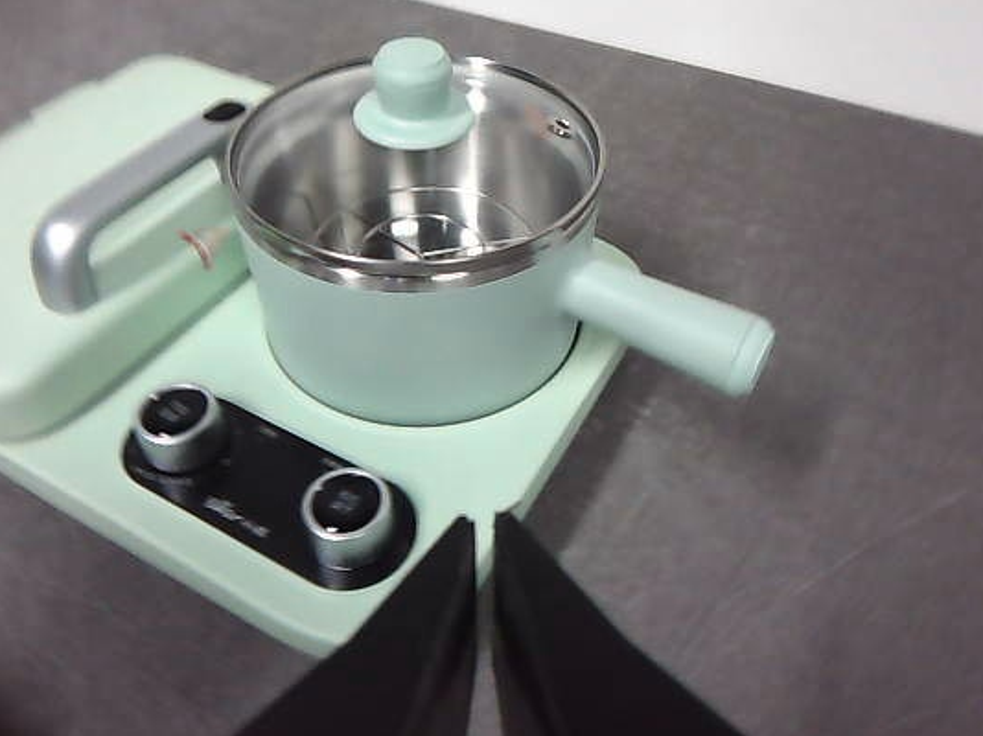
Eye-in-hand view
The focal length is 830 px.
**I need the mint-green steamer pot at pixel (415, 188) lined up with the gripper without moving the gripper. Should I move it left or right, as it appears in the image?**
Right

**Assuming the lid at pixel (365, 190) does not move, does the gripper need to slide leftward to line up with it?**
Yes

**Is advancing the gripper 0.1 m enough to take its fingertips past the lid?**
No

